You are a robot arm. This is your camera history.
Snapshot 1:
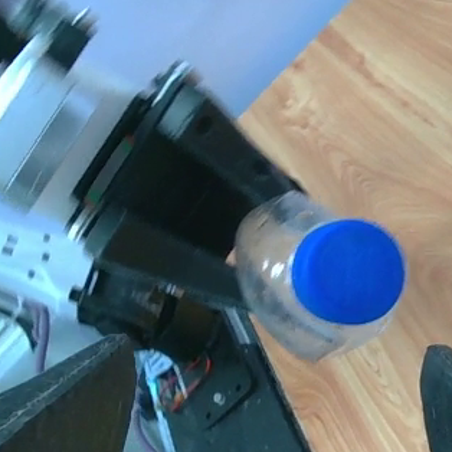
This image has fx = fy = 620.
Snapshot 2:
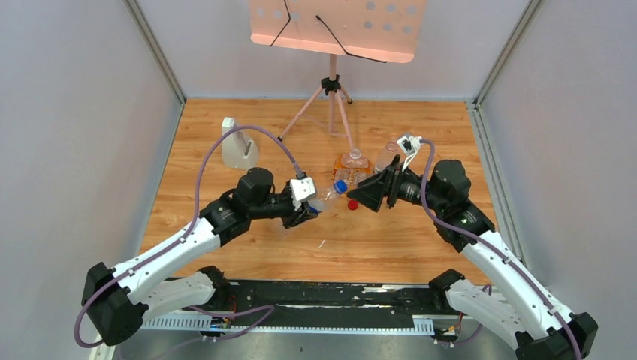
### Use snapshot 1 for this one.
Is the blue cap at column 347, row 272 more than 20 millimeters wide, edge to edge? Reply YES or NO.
YES.

